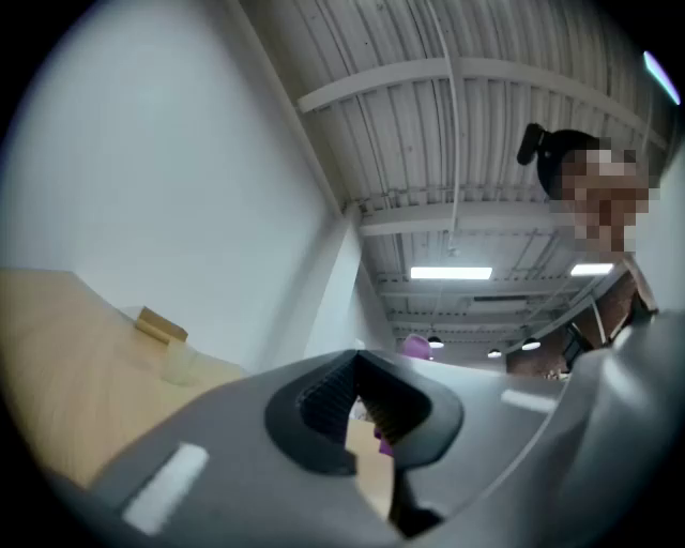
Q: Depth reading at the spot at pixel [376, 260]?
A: 2.89 metres
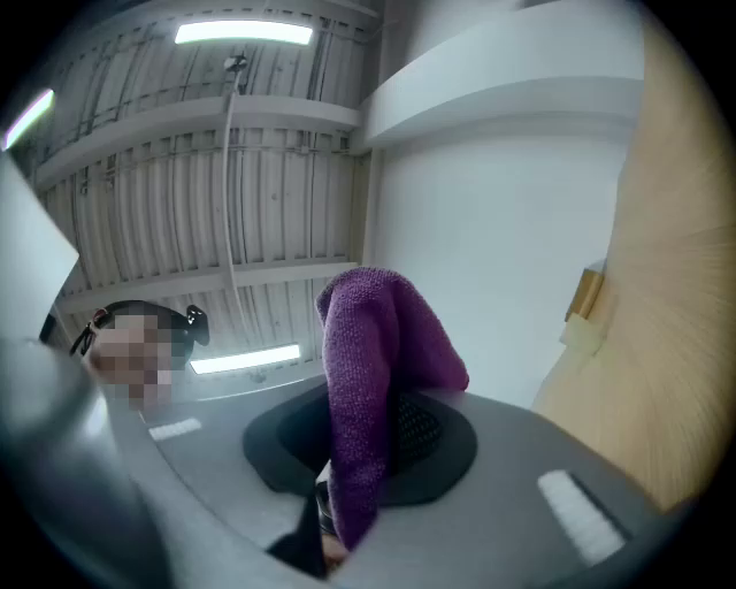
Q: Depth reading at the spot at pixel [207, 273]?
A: 1.27 metres
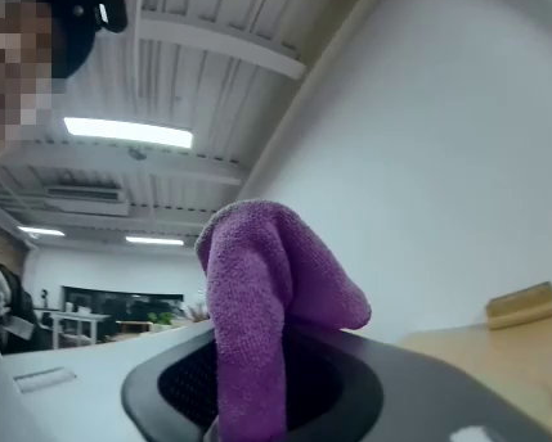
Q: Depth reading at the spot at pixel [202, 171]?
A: 2.28 metres
